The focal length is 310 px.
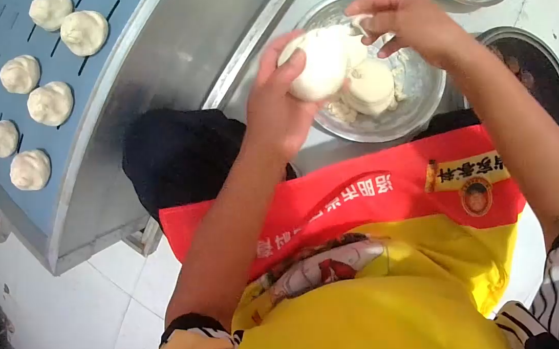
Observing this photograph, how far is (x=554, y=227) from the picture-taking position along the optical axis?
21.6cm

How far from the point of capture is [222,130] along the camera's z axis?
0.484 meters

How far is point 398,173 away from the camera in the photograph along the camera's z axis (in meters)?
0.475

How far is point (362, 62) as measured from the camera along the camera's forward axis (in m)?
0.752

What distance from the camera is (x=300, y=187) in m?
0.508

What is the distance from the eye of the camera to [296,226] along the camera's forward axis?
47.6 centimetres

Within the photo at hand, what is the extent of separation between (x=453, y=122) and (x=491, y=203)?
234 mm

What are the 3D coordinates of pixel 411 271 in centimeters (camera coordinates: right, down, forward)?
(16.6, 12.4, 35.9)

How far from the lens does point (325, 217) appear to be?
1.491 ft

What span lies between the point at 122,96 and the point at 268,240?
298 mm

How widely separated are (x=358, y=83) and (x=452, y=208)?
16.68 inches

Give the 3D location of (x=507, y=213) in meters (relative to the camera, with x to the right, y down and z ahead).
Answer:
(0.328, 0.055, 0.362)

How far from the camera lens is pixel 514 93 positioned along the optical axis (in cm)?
22.9

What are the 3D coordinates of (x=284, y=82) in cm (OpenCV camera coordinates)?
(0.4, -8.6, 28.6)

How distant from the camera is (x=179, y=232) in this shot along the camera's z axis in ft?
1.380
